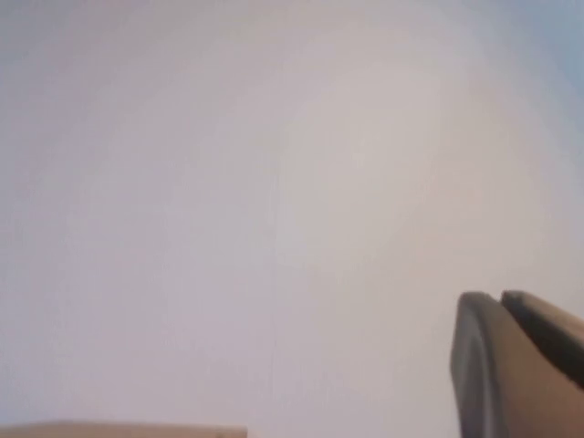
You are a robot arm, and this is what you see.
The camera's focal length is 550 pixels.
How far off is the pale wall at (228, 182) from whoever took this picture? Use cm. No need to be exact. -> Depth: 84 centimeters.
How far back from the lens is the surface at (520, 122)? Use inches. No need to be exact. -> I'd estimate 33 inches.
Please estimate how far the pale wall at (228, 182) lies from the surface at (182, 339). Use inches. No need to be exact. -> My estimate is 10 inches.
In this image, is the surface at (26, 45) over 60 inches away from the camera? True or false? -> false
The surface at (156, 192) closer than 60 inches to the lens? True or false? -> true
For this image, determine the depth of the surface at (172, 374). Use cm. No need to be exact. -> That's 81 centimeters.
